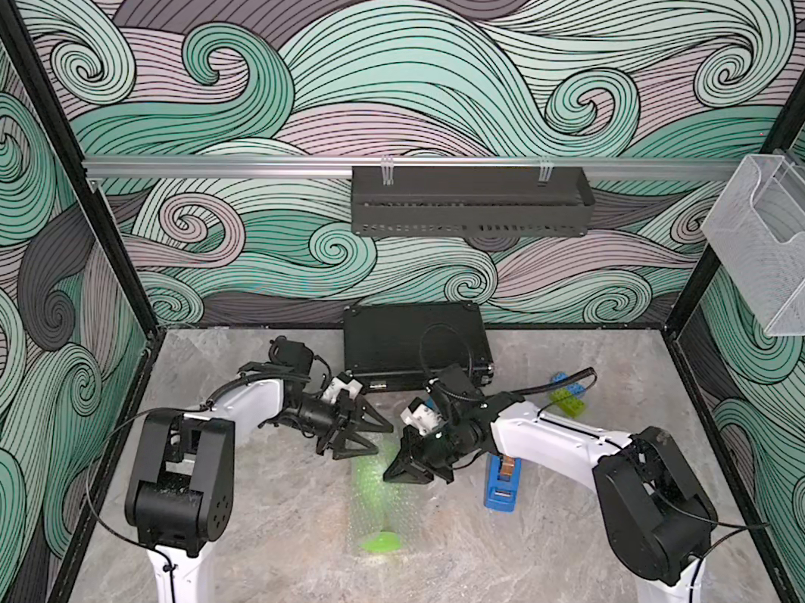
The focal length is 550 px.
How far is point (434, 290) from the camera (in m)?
1.216
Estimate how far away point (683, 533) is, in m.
0.533
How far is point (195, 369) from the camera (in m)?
1.165
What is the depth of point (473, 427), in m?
0.729
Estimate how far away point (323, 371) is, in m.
0.901
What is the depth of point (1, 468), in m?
0.813
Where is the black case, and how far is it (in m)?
(417, 353), 0.818 m
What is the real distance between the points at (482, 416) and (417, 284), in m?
0.551
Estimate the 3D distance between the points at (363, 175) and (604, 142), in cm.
42.5
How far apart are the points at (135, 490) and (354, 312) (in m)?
0.703
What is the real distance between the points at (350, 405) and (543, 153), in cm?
56.1
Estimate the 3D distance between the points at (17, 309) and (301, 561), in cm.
58.8
